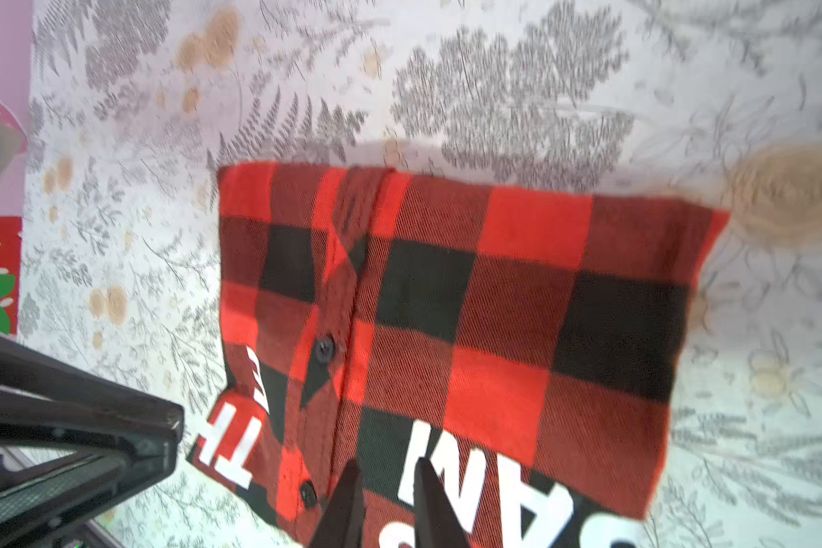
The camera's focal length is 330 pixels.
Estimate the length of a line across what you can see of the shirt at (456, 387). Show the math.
Physical span: about 22.7 cm
Endpoints: (225, 364), (668, 409)
Span in the image = sqrt((668 - 225)^2 + (409 - 364)^2) = 445 px
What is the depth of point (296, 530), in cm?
18.4
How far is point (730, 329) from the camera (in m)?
0.141
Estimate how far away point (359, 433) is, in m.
0.163
